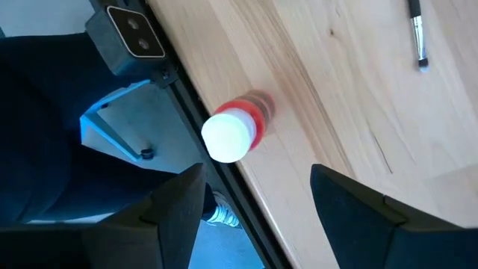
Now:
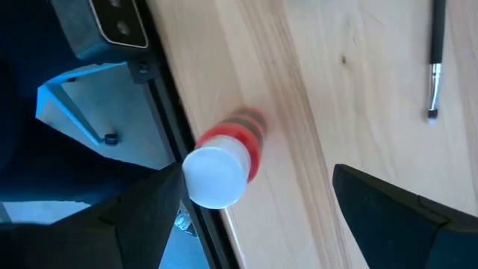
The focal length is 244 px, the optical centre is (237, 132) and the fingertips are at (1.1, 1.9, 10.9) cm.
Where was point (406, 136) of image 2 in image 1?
[403, 88]
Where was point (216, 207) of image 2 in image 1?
[231, 161]
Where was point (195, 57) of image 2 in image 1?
[204, 56]
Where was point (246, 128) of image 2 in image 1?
[253, 104]
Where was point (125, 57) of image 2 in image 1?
[149, 67]
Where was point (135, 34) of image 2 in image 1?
[153, 47]
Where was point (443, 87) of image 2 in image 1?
[427, 36]
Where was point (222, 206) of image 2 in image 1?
[237, 160]
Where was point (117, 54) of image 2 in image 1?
[143, 66]
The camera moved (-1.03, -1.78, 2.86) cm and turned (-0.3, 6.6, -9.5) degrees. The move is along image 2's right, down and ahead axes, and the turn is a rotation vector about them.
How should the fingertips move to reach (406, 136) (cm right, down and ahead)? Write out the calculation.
Match in image 1: (403, 88)
Lens distortion: small
With the camera's turn undone = (403, 88) rotated by (0.3, -6.6, 9.5) degrees = (369, 114)
Shift in x = 369 - 406 = -37 px
Pixels from centre = 369 - 237 = 132 px
Depth = (focal length * move right - pixels from centre * move ahead) / shift = (244 * (-1.03) - 132 * 2.86) / (-37) = (-251.32 - 377.52) / (-37) = -628.84 / (-37) = 17.0 cm
Right of the camera = (x - centre x) * depth / focal length = (406 - 237) * 17.0 / 244 = 11.8 cm
Down from the camera = (y - centre y) * depth / focal length = (136 - 132) * 17.0 / 244 = 0.3 cm
From the fingertips = (right, down, depth) - fingertips = (11.8, 0.3, 17.0) - (1.1, 1.9, 10.9) = (10.7, -1.6, 6.1) cm
Between the fingers? no
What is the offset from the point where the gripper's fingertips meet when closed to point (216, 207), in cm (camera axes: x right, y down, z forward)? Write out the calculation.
Match in image 1: (231, 161)
Lens distortion: small
With the camera's turn undone = (231, 161) rotated by (0.3, -6.6, 9.5) degrees = (198, 156)
Shift in y = 156 - 207 = -51 px
Pixels from centre = 156 - 132 = 24 px
Depth = (focal length * move down - pixels from centre * move ahead) / shift = (244 * (-1.78) - 24 * 2.86) / (-51) = (-434.32 - 68.64) / (-51) = -502.96 / (-51) = 9.9 cm
Right of the camera = (x - centre x) * depth / focal length = (216 - 237) * 9.9 / 244 = -0.9 cm
Down from the camera = (y - centre y) * depth / focal length = (207 - 132) * 9.9 / 244 = 3.0 cm
From the fingertips = (right, down, depth) - fingertips = (-0.9, 3.0, 9.9) - (1.1, 1.9, 10.9) = (-2.0, 1.1, -1.0) cm
Between the fingers? yes
